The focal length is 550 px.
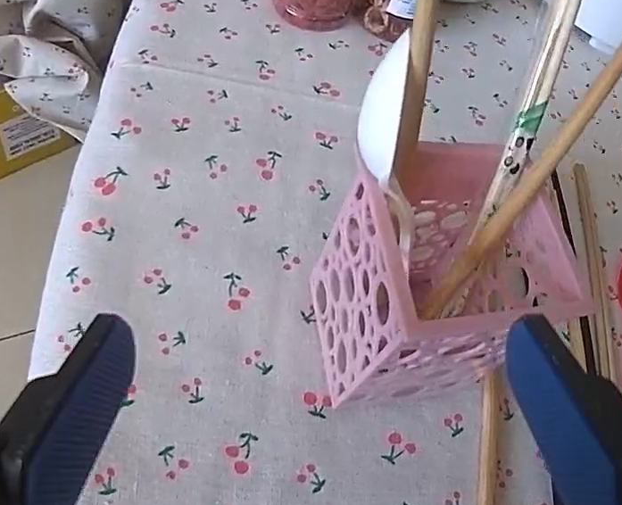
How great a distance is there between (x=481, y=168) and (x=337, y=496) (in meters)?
0.149

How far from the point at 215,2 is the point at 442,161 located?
242 mm

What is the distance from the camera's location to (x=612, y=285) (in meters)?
0.314

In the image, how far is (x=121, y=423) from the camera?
214mm

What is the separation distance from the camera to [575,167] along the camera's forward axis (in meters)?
0.360

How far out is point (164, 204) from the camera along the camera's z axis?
0.270 m

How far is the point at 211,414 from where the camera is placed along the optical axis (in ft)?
0.742

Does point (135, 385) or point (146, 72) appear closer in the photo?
point (135, 385)

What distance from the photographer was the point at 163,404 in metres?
0.223

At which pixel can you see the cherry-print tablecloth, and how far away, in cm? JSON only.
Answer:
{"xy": [252, 464], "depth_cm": 21.9}

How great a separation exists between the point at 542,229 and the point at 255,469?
0.150m

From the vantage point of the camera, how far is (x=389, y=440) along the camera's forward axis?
238mm

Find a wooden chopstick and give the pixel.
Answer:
[600,89]

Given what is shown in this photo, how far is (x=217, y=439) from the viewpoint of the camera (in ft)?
0.727

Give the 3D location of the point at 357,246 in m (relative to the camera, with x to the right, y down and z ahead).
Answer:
(0.018, -0.002, 0.212)

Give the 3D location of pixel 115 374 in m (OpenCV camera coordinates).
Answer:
(-0.039, 0.025, 0.105)

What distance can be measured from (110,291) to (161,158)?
8.0cm

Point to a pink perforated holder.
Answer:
[435, 283]

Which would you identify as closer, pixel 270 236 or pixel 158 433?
pixel 158 433

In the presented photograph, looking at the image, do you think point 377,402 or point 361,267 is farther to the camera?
point 377,402
